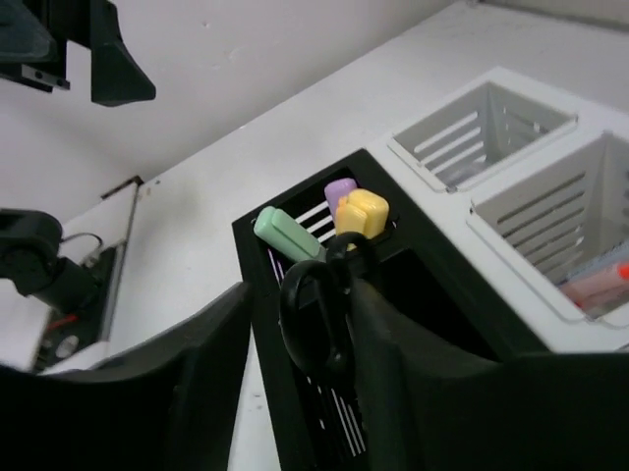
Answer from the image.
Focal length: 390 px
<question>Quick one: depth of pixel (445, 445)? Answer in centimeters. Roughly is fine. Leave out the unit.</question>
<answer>5</answer>
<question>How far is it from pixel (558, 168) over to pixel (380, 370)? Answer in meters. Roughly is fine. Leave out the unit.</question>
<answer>0.16</answer>
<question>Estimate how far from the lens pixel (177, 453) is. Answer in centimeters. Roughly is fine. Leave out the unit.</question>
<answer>7</answer>
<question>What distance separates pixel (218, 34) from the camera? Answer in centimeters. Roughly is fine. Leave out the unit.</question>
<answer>67</answer>
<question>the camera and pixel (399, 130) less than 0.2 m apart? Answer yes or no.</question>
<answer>No.</answer>
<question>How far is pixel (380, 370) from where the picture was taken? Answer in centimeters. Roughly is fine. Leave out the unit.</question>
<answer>8</answer>
